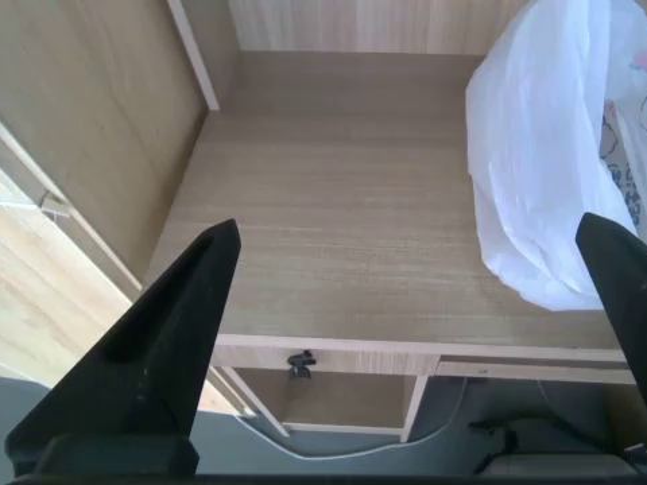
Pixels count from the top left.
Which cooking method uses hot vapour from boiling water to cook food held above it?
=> Steaming
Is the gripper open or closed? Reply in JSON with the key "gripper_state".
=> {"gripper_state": "open"}
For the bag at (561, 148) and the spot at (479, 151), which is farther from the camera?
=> the spot at (479, 151)
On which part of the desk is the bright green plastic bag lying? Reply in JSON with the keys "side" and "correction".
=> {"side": "right", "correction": "The plastic bag is white, not bright green."}
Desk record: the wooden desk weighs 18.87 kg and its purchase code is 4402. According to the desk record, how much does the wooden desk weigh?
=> The wooden desk weighs 18.87 kg.
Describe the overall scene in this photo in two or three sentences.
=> The camera looks down past two black gripper fingers at a light wood-grain desk that is mostly bare, with a white plastic bag on its right side. Wooden panels stand at the back and left, and an open compartment sits below the front edge. A pale cable runs across the grey floor underneath.
